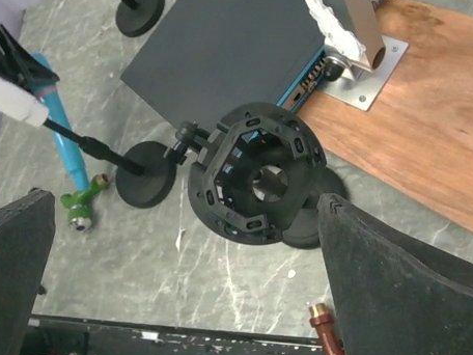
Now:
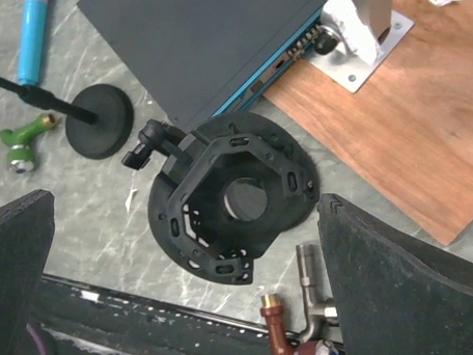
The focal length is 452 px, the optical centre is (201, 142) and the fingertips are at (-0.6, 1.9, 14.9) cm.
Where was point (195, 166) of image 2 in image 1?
[221, 147]
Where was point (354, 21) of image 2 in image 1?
[338, 29]
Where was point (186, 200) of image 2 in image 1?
[216, 175]
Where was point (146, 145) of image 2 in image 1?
[182, 142]
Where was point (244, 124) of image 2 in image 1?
[256, 110]
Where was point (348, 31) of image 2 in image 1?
[337, 41]
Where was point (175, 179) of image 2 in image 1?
[207, 163]
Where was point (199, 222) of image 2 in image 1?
[233, 206]
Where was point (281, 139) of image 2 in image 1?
[288, 119]
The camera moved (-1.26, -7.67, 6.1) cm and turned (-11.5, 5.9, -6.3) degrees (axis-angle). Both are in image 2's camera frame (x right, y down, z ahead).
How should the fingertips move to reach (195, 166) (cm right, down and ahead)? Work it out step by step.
Same point in image 1: (221, 147)
Lens distortion: small
With the camera's turn undone = (221, 147) rotated by (11.5, -5.9, 6.3) degrees = (179, 55)
Shift in y = 55 - 166 = -111 px
Pixels from centre = 55 - 142 = -87 px
Depth = (focal length * move down - pixels from centre * move ahead) / shift = (452 * (-7.67) - (-87) * 6.1) / (-111) = (-3466.84 - (-530.7)) / (-111) = -2936.14 / (-111) = 26.5 cm
Right of the camera = (x - centre x) * depth / focal length = (195 - 201) * 26.5 / 452 = -0.4 cm
Down from the camera = (y - centre y) * depth / focal length = (166 - 142) * 26.5 / 452 = 1.4 cm
From the fingertips = (right, down, depth) - fingertips = (-0.4, 1.4, 26.5) - (-0.6, 1.9, 14.9) = (0.2, -0.5, 11.6) cm
Between the fingers? no
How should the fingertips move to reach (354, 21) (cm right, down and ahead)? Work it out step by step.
Same point in image 1: (338, 29)
Lens distortion: small
With the camera's turn undone = (338, 29) rotated by (11.5, -5.9, 6.3) degrees = (313, -55)
Shift in y = -55 - 21 = -76 px
Pixels from centre = -55 - 142 = -197 px
Depth = (focal length * move down - pixels from centre * move ahead) / shift = (452 * (-7.67) - (-197) * 6.1) / (-76) = (-3466.84 - (-1201.7)) / (-76) = -2265.14 / (-76) = 29.8 cm
Right of the camera = (x - centre x) * depth / focal length = (354 - 201) * 29.8 / 452 = 10.1 cm
Down from the camera = (y - centre y) * depth / focal length = (21 - 142) * 29.8 / 452 = -8.0 cm
From the fingertips = (right, down, depth) - fingertips = (10.1, -8.0, 29.8) - (-0.6, 1.9, 14.9) = (10.7, -9.9, 14.9) cm
Between the fingers? no
